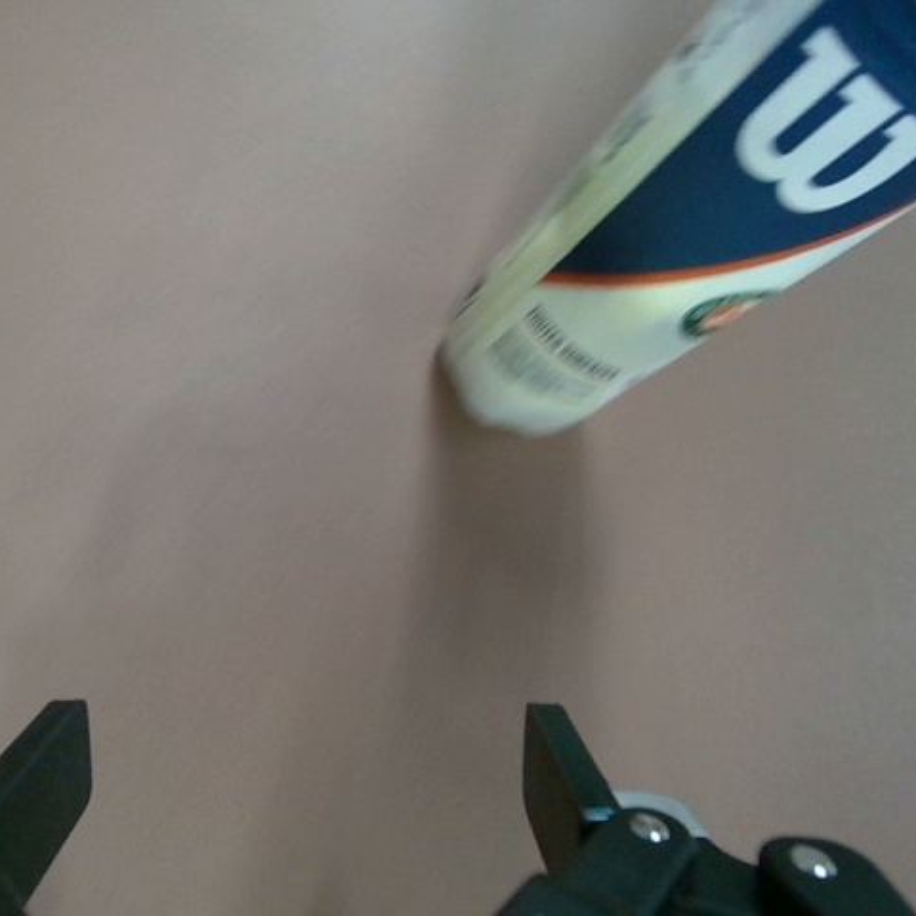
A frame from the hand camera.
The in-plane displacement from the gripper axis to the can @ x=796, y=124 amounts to 4.3 in right and 5.4 in up.
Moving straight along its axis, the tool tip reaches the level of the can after 0.4 in.
